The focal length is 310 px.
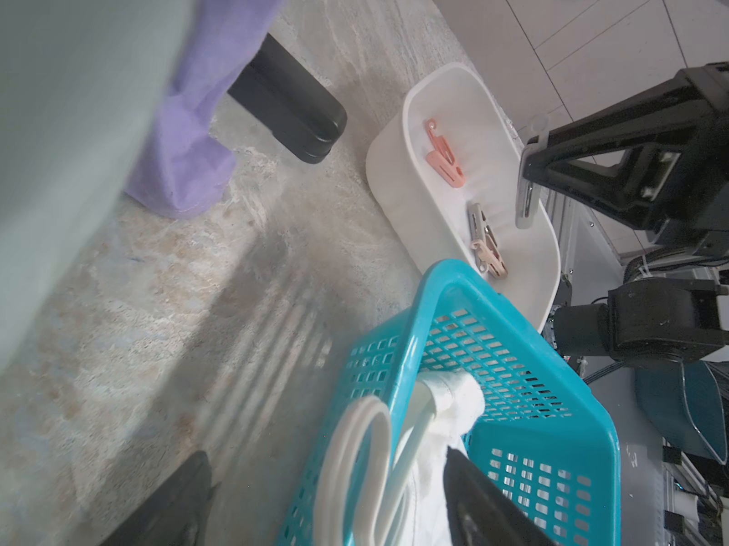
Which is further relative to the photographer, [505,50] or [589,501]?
[505,50]

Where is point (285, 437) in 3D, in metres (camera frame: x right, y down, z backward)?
(-0.055, 0.108, -0.203)

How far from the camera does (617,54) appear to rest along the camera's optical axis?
48.3cm

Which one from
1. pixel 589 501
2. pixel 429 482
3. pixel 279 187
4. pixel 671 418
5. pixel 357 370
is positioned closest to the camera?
pixel 429 482

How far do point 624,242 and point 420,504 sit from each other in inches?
29.26

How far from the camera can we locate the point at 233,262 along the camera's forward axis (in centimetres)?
20.0

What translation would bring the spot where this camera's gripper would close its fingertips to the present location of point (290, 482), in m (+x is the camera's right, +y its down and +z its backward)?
(-0.041, 0.081, -0.107)

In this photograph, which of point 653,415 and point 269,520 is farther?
point 653,415

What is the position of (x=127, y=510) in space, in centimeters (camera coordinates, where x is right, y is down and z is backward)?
(-12.5, 11.7, -14.2)

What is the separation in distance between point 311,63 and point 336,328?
0.219 metres

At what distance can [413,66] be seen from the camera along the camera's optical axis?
1.220 ft

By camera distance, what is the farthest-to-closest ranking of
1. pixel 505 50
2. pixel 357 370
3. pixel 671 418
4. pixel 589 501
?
pixel 671 418, pixel 505 50, pixel 589 501, pixel 357 370

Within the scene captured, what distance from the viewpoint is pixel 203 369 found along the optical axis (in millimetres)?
177

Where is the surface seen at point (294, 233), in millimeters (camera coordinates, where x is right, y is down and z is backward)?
(-56, -28, -234)

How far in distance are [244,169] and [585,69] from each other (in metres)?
0.542

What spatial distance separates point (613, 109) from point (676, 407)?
592 millimetres

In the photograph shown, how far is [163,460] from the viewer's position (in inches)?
6.14

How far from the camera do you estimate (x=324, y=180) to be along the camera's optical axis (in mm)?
262

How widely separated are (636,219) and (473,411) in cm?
16.7

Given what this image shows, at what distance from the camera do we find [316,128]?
0.759ft

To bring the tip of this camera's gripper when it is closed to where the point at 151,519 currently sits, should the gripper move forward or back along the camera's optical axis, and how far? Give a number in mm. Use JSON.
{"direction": "back", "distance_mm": 33}

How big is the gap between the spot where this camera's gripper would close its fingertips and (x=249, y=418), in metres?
0.122

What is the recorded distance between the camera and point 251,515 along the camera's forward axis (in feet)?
0.591

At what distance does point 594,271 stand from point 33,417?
761 millimetres

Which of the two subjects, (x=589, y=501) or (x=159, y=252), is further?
(x=589, y=501)

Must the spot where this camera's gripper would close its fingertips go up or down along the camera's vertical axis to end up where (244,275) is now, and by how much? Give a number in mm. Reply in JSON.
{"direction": "up", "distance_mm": 52}

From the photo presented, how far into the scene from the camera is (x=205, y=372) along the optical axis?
0.177m
